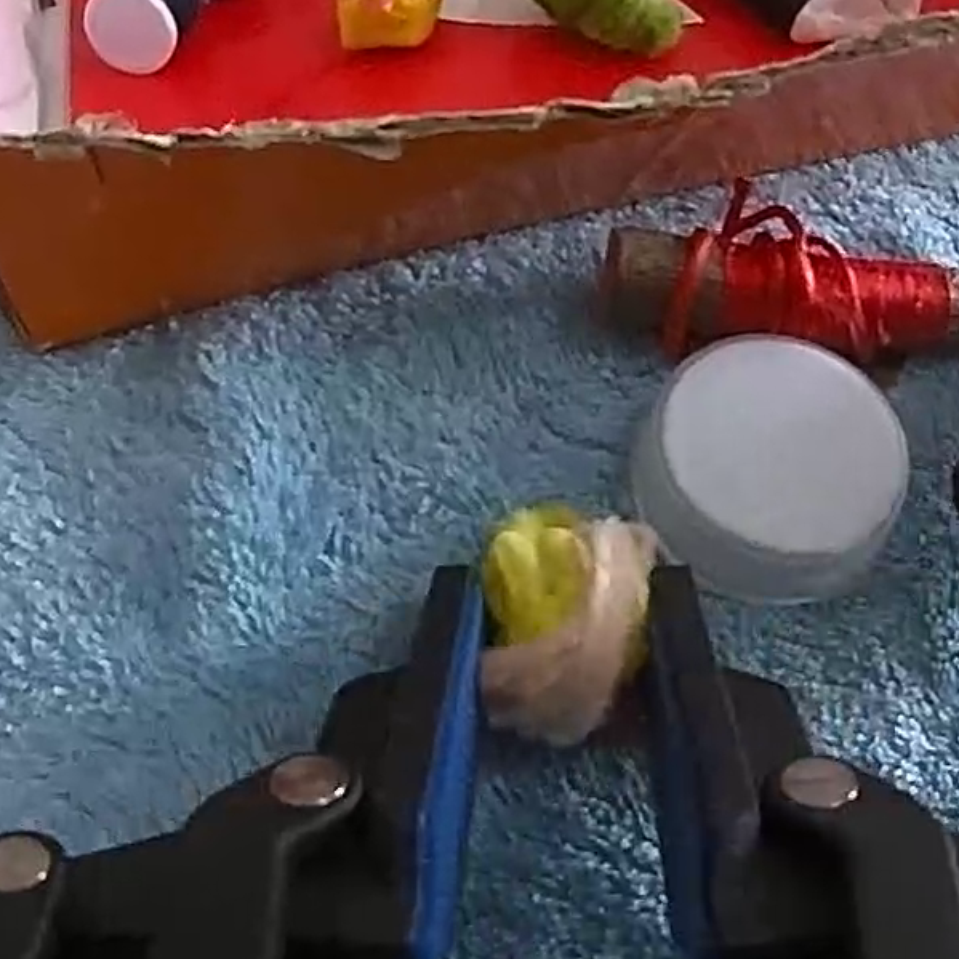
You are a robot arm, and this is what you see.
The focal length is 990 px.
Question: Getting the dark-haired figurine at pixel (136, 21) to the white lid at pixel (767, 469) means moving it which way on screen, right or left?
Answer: right

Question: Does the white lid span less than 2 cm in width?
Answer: no

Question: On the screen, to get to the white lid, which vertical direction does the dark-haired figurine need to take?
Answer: down

